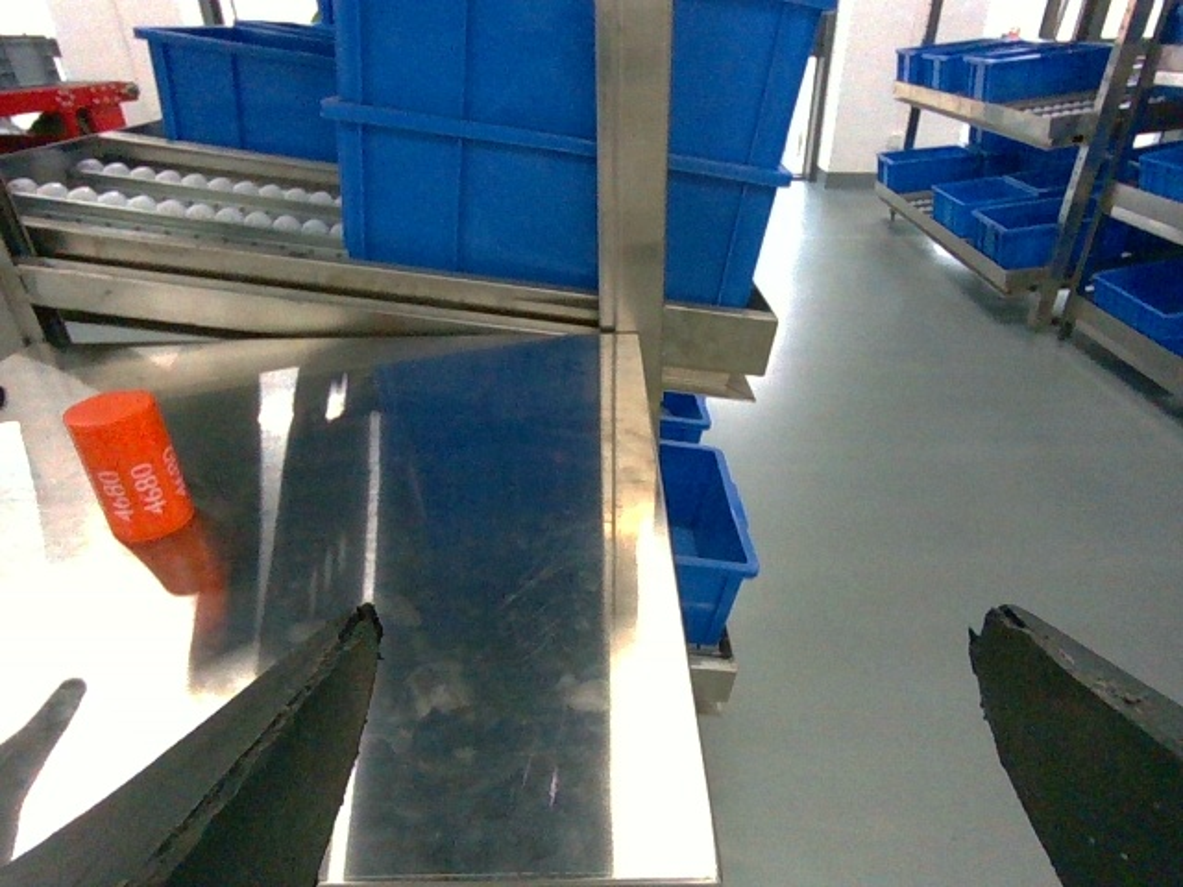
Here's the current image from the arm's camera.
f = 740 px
- the capacitor len (cm): 9.3
- distant one of the capacitor, the small blue bin: small blue bin
- point-to-point distance the capacitor–the small blue bin (cm): 97.2
